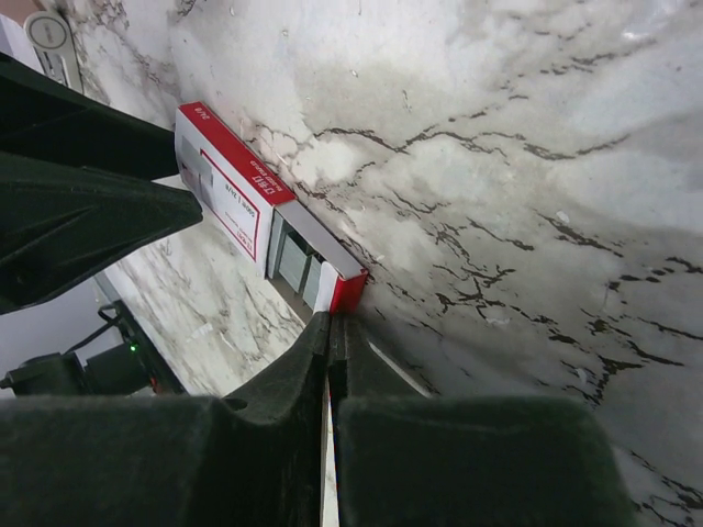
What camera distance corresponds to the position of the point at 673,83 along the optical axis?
0.206ft

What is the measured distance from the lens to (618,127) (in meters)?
0.070

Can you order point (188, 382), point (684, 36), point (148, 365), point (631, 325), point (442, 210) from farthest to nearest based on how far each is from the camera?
point (148, 365) → point (188, 382) → point (442, 210) → point (631, 325) → point (684, 36)

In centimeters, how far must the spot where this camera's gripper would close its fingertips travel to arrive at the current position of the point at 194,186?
8.8

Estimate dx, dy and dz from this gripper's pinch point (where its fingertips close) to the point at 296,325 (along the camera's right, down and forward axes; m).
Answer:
(-0.018, 0.008, 0.041)

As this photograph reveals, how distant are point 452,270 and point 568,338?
3.1cm

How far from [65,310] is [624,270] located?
0.860 metres

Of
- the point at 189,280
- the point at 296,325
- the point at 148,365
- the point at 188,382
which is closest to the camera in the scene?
the point at 296,325

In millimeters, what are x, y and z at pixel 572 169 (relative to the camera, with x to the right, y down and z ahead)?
(40, -17, 78)

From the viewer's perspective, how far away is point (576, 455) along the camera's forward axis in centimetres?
3.1

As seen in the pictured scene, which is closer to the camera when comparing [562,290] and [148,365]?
[562,290]

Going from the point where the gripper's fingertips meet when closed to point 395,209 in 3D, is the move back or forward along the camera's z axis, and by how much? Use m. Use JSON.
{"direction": "back", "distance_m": 0.033}

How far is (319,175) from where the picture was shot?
13.6 centimetres

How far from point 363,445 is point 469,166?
0.076 m

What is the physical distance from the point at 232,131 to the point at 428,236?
0.099m

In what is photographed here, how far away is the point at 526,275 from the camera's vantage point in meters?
0.093

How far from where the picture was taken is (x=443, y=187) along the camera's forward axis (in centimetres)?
10.1

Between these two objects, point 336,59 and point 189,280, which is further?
point 189,280

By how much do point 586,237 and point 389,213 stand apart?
0.052 metres

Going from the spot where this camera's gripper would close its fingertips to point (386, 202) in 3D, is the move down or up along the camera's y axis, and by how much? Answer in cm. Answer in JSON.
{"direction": "up", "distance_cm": 3.5}

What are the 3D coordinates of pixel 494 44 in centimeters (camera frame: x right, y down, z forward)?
(2.6, -4.1, 8.0)

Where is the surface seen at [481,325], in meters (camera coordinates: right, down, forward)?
(0.032, 0.015, 0.108)

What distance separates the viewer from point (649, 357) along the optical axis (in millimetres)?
80

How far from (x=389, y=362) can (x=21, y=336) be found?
0.801 meters

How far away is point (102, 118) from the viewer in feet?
0.568

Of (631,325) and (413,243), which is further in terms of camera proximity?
(413,243)

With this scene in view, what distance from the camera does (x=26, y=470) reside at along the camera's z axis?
31 mm
